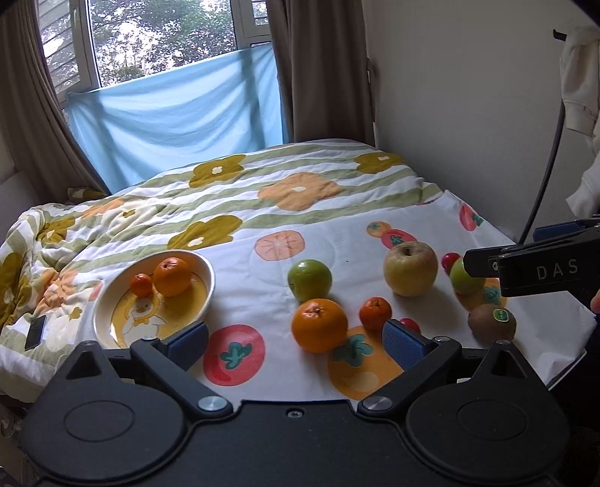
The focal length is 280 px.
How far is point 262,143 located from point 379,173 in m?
0.89

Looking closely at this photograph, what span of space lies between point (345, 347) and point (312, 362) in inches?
1.63

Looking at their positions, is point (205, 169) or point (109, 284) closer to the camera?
point (109, 284)

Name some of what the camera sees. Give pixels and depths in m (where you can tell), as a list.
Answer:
- dark cable [546,180]
- green apple [309,280]: 0.330 m
- flowered quilt [263,187]: 1.028 m
- white bowl [113,300]: 0.365 m
- phone [36,332]
- cloth [431,232]: 0.436 m

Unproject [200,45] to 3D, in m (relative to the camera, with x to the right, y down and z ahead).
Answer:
(-0.536, -1.207, 1.163)

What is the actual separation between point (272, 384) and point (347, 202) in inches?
28.45

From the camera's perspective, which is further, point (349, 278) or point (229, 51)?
point (229, 51)

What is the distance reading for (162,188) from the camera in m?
1.16

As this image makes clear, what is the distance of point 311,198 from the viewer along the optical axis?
0.93m

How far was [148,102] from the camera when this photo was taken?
125.0 centimetres

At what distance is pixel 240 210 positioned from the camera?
2.981 feet

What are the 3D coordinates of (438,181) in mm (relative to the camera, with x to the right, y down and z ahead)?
(633, -347, 1088)

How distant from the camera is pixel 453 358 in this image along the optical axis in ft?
0.27

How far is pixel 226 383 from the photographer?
27.7 cm

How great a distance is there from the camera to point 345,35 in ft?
3.71

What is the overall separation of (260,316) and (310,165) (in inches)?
36.07

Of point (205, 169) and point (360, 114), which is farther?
point (360, 114)

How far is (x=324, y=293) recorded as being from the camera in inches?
13.36
